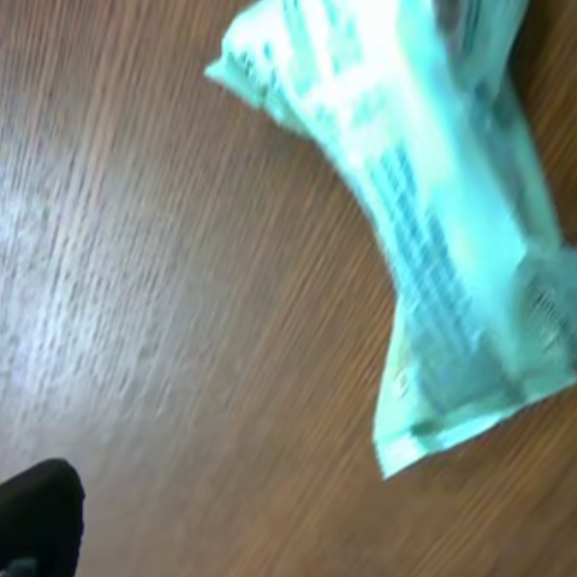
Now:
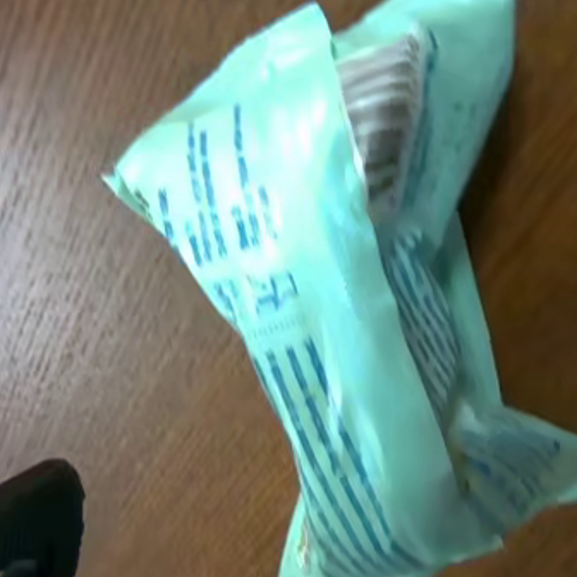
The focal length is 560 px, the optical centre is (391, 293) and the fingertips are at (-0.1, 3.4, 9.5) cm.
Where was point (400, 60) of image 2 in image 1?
out of view
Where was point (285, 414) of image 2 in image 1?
[382, 217]
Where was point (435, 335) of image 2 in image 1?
[502, 159]
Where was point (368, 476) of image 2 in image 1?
[456, 264]
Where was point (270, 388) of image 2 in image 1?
[367, 196]
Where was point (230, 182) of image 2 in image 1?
[322, 24]
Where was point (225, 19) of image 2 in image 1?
out of view
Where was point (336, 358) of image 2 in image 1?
[422, 153]
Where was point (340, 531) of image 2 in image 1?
[434, 329]
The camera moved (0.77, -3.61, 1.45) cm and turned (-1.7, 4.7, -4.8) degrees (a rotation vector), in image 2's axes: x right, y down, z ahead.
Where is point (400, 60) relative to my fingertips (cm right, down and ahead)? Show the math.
Same point in image 1: out of view, so can't triangulate
Estimated depth ≈ 8.7 cm
Right of the camera = (x - centre x) · depth / focal length = (400 - 391) · 8.7 / 560 = 0.1 cm
Down from the camera = (y - centre y) · depth / focal length = (60 - 293) · 8.7 / 560 = -3.6 cm
From the fingertips = (right, down, depth) - fingertips = (0.1, -3.6, 8.7) - (-0.1, 3.4, 9.5) = (0.2, -7.0, -0.8) cm
Between the fingers? no
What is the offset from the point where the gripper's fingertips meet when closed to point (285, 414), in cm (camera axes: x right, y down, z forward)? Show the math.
Same point in image 1: (382, 217)
Lens distortion: small
With the camera's turn undone = (382, 217) rotated by (1.7, -4.7, 4.8) degrees = (343, 197)
Disparity in y = 197 - 414 = -217 px
Pixels from centre = 197 - 293 = -96 px
Depth = (focal length · move down - pixels from centre · move ahead) / disparity = (560 · (-3.61) - (-96) · 1.45) / (-217) = (-2021.6 - (-139.2)) / (-217) = -1882.4 / (-217) = 8.7 cm
Right of the camera = (x - centre x) · depth / focal length = (285 - 391) · 8.7 / 560 = -1.6 cm
Down from the camera = (y - centre y) · depth / focal length = (414 - 293) · 8.7 / 560 = 1.9 cm
From the fingertips = (right, down, depth) - fingertips = (-1.6, 1.9, 8.7) - (-0.1, 3.4, 9.5) = (-1.5, -1.5, -0.8) cm
Between the fingers? maybe
